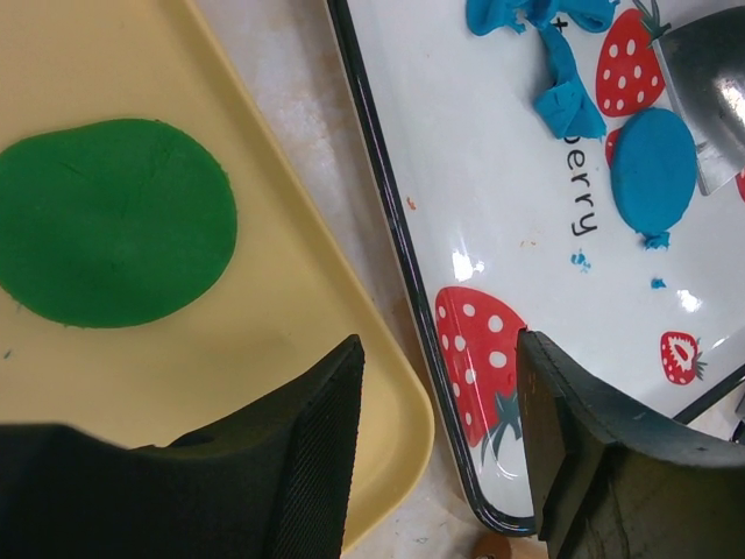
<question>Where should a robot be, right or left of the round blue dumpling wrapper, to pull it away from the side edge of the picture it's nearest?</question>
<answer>Left</answer>
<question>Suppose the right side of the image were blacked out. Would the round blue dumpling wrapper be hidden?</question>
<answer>Yes</answer>
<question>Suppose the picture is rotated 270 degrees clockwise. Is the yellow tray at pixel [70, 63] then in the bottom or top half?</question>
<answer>Bottom</answer>
